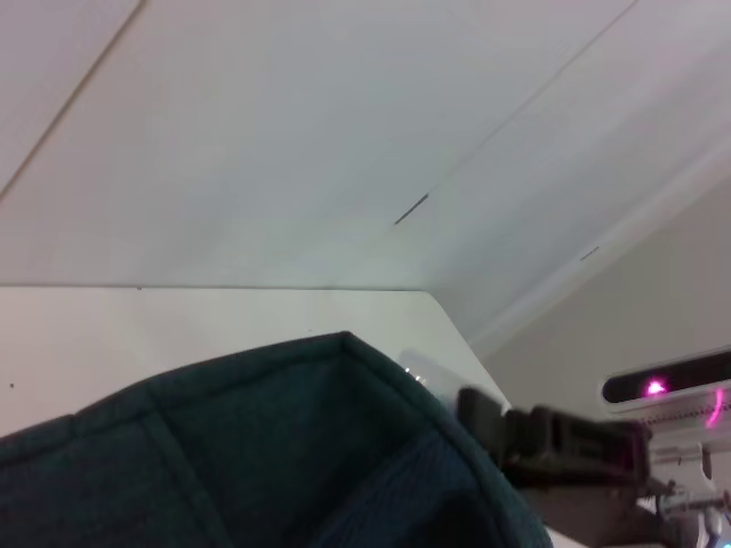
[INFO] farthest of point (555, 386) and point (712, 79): Point (555, 386)
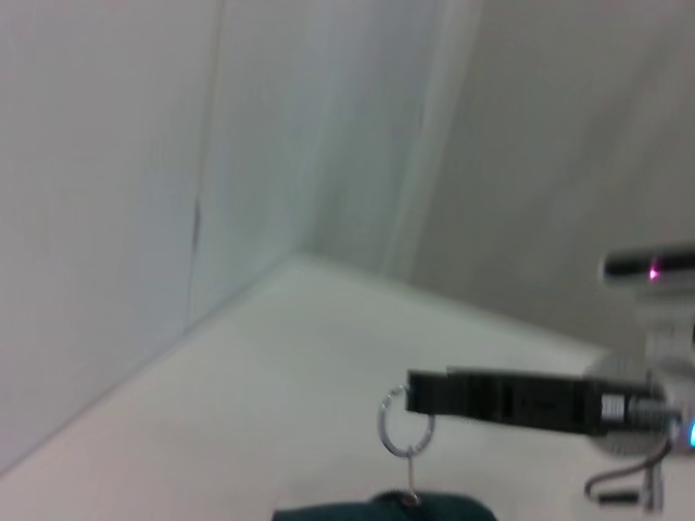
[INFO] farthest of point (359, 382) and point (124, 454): Point (359, 382)
